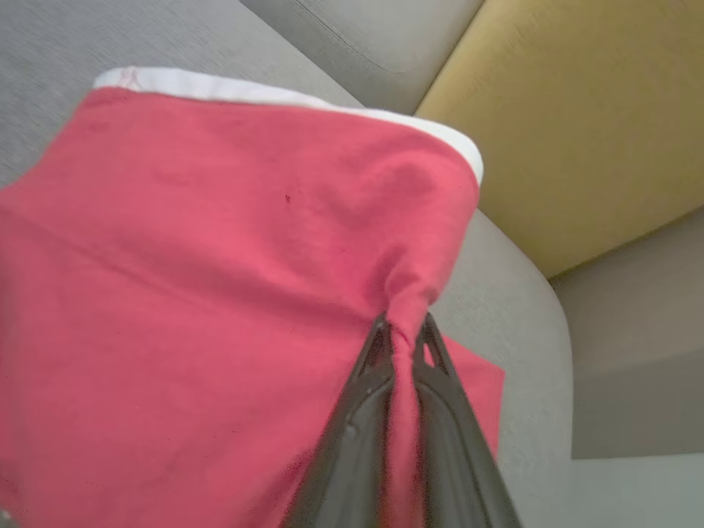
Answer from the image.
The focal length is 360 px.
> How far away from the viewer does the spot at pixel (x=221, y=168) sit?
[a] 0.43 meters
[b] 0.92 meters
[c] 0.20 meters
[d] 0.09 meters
c
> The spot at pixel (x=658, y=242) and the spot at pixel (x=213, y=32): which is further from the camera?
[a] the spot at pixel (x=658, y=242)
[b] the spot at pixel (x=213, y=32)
a
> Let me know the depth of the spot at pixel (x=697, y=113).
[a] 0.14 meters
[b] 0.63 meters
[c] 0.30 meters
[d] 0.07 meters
c
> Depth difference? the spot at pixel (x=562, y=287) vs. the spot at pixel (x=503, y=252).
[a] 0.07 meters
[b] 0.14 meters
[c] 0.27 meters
a
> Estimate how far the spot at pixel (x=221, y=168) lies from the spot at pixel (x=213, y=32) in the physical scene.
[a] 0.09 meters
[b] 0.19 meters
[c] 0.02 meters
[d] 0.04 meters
b
